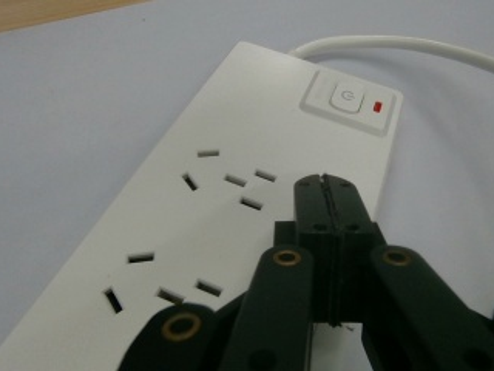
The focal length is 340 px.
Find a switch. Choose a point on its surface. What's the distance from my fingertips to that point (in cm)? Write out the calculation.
Where the fingertips would meet: at (316, 207), depth ≈ 11.4 cm
Switch: at (348, 96), depth ≈ 14.5 cm
Forward = object depth - fingertip depth = 14.5 - 11.4 = 3.1 cm
Right of the fingertips ≈ 1.7 cm
Down from the fingertips ≈ -4.6 cm
Straight-line distance = sqrt(forward^2 + right^2 + down^2) = sqrt(3.1^2 + 1.7^2 + (-4.6)^2) = 5.8 cm
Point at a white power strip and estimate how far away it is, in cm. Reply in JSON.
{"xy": [286, 119], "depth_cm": 13.8}
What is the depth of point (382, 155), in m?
0.133
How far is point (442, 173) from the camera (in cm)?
16.3
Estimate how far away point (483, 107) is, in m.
0.192
